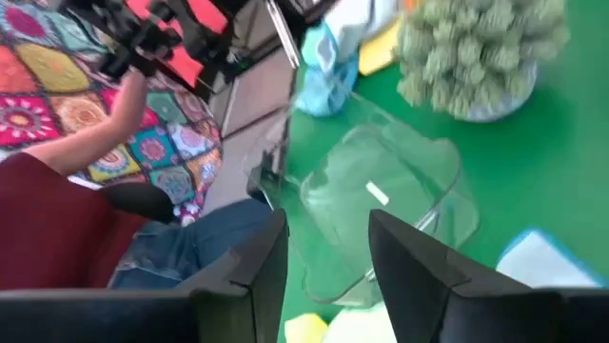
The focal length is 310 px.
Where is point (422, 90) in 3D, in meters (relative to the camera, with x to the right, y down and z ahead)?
(0.121, -0.084, 0.315)

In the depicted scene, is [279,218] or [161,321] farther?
[279,218]

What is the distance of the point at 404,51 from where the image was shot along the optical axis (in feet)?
1.042

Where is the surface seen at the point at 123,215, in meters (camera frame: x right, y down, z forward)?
(-0.404, 0.096, 0.688)

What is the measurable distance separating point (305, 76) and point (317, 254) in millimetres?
369

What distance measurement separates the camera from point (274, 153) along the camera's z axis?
1.742ft

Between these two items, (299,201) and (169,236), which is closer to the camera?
(299,201)

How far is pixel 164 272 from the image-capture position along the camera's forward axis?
2.176ft

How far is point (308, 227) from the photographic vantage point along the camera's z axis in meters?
0.442

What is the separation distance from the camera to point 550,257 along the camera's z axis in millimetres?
239

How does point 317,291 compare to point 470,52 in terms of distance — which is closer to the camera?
point 470,52

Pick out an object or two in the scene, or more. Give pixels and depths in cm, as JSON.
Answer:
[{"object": "red sleeve", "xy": [57, 219], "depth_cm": 57.1}]

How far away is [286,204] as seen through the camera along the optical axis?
1.608ft

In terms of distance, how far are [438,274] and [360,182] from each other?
35.5 centimetres

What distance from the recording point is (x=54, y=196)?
59.4cm

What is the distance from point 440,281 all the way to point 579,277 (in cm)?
23.9

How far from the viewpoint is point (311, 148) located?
520mm

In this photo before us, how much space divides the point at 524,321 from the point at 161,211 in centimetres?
82.5
